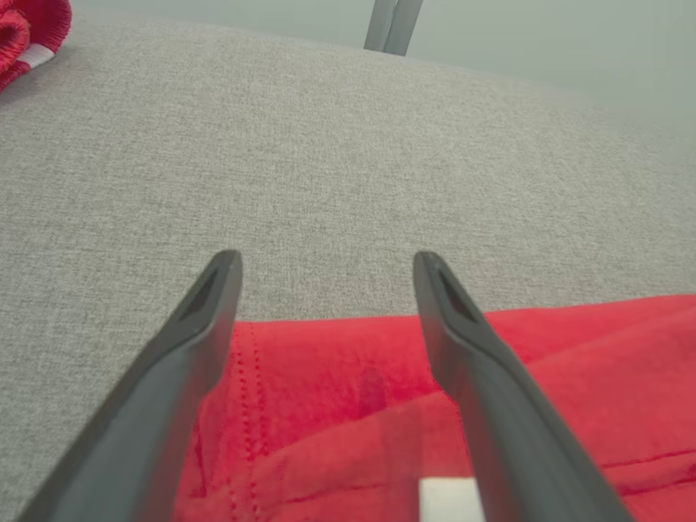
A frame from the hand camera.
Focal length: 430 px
(1) Would you say the surface at (402,156) sits under 110 mm away from the camera? Answer yes or no.
Solution: no
(2) Can you tell me which is farther away, the surface at (526,62) or the surface at (463,482)?
Solution: the surface at (526,62)
(3) depth from camera for the surface at (466,272)
Solution: approx. 197 mm
(4) Between the surface at (223,65) and the surface at (466,272), how far is it?
Solution: approx. 212 mm
(5) The surface at (475,399) is it farther from camera than the surface at (223,65)? Answer yes or no.
Solution: no
(6) Estimate depth: the surface at (627,336).
Solution: approx. 163 mm
